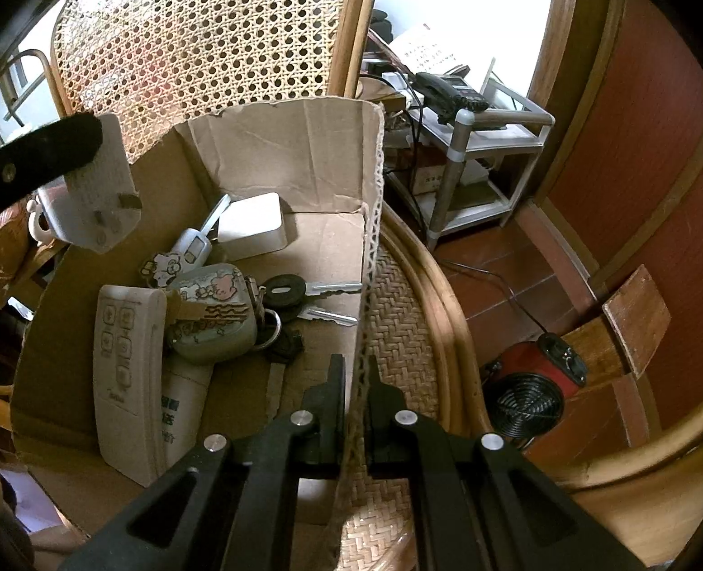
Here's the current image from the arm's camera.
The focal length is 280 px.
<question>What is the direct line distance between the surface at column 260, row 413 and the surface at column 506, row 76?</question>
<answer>approx. 91 cm</answer>
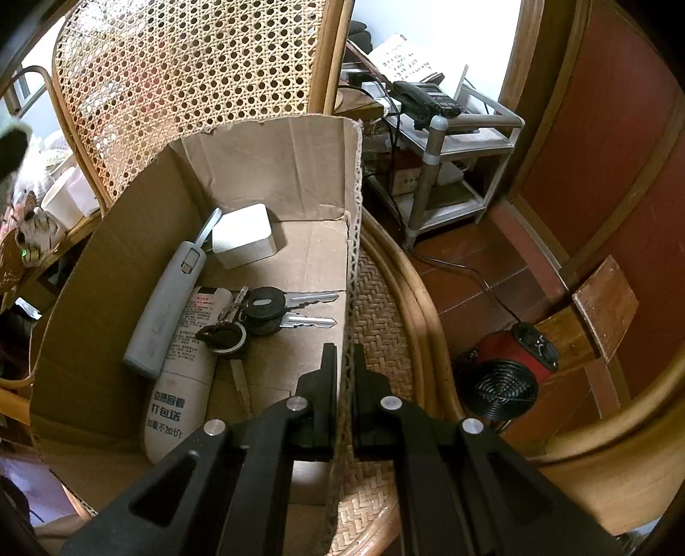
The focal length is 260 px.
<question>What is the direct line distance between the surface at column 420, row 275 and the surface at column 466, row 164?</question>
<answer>approx. 44 cm</answer>
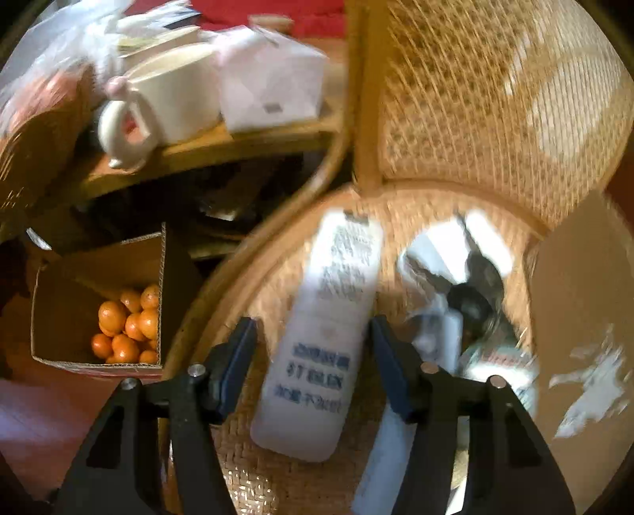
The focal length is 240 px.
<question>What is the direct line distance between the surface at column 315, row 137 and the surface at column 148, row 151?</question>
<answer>approx. 17 cm</answer>
